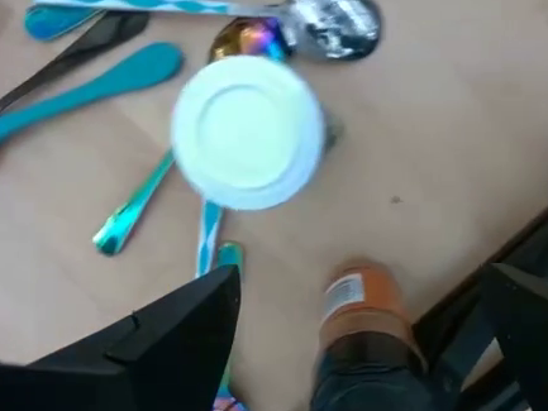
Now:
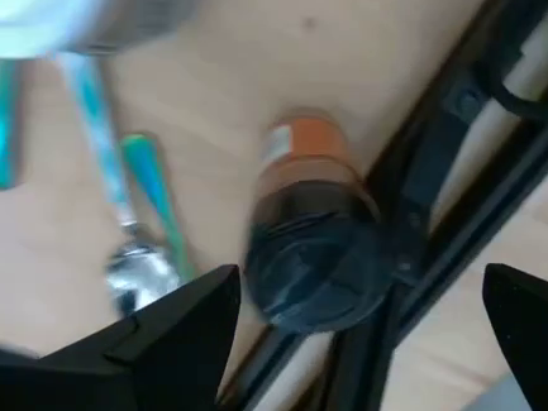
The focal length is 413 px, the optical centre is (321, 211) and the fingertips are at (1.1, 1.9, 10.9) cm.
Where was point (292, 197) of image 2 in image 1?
[365, 346]
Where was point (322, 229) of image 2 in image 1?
[387, 377]
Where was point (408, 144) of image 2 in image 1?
[456, 315]
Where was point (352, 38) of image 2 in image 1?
[425, 218]
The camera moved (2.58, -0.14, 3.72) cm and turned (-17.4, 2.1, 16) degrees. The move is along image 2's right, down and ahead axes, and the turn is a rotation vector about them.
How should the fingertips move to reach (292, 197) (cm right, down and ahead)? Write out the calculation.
Match in image 1: (365, 346)
Lens distortion: small
Corrected for the turn = (365, 346) rotated by (17.4, -2.1, -16) degrees = (365, 203)
Parallax in x = 365 - 292 = 73 px
Pixels from centre = 365 - 321 = 44 px
Depth = (focal length * move right - pixels from centre * move ahead) / parallax = (413 * 2.58 - 44 * 3.72) / 73 = (1065.54 - 163.68) / 73 = 901.86 / 73 = 12.4 cm
Right of the camera = (x - centre x) * depth / focal length = (292 - 321) * 12.4 / 413 = -0.9 cm
Down from the camera = (y - centre y) * depth / focal length = (197 - 211) * 12.4 / 413 = -0.4 cm
From the fingertips = (right, down, depth) - fingertips = (-0.9, -0.4, 12.4) - (1.1, 1.9, 10.9) = (-2.0, -2.3, 1.5) cm
If I closed now, would that point be between the fingertips? no
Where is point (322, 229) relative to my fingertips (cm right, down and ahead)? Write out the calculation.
Match in image 1: (387, 377)
Lens distortion: small
Corrected for the turn = (387, 377) rotated by (17.4, -2.1, -16) degrees = (391, 224)
Parallax in x = 391 - 322 = 69 px
Pixels from centre = 391 - 321 = 70 px
Depth = (focal length * move right - pixels from centre * move ahead) / parallax = (413 * 2.58 - 70 * 3.72) / 69 = (1065.54 - 260.4) / 69 = 805.14 / 69 = 11.7 cm
Right of the camera = (x - centre x) * depth / focal length = (322 - 321) * 11.7 / 413 = 0.0 cm
Down from the camera = (y - centre y) * depth / focal length = (229 - 211) * 11.7 / 413 = 0.5 cm
From the fingertips = (right, down, depth) - fingertips = (0.0, 0.5, 11.7) - (1.1, 1.9, 10.9) = (-1.1, -1.4, 0.8) cm
If I closed now, would that point be between the fingertips? maybe
